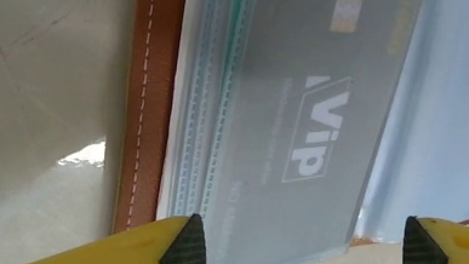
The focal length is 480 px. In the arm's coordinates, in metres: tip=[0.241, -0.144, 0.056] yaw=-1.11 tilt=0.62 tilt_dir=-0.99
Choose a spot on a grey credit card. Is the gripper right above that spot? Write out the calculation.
Grey credit card: at (308, 121)
Where the gripper would land: (231, 168)
Offset right in the picture ≈ 0.023 m
Offset up in the picture ≈ 0.005 m
Picture right, in the arm's axes = (cos(yaw), sin(yaw)) = (cos(-1.11), sin(-1.11)) = (0.445, -0.896)
Picture up, in the arm's axes = (-sin(yaw), cos(yaw)) = (0.896, 0.445)
Move = offset right × picture right + offset up × picture up = 0.023 × (0.445, -0.896) + 0.005 × (0.896, 0.445) = (0.015, -0.018) m
Goal = tip + move = (0.241, -0.144) + (0.015, -0.018) = (0.256, -0.162) m
Distance to move = √(0.015² + (-0.018)²) = 0.023 m
Lined up (within 0.02 m)? 0.023 ≥ 0.02, so no
